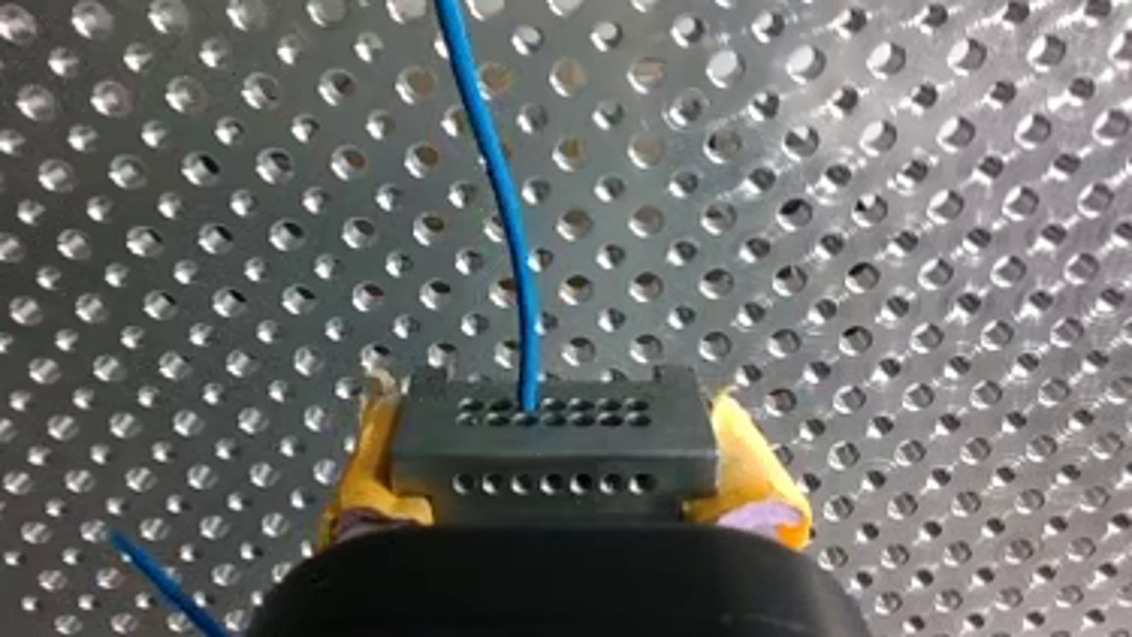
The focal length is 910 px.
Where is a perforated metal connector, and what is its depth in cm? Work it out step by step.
Position in the image: (608, 457)
Edges: (393, 446), (713, 446)
Size in pixels = 713 - 393 = 320 px
Actual size: about 4.0 cm
Distance = focal length * actual size / size in pixels = 910 * 4.0 / 320 = 11.4 cm
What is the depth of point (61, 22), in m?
0.231
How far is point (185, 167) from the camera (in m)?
0.246
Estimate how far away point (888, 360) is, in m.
0.271
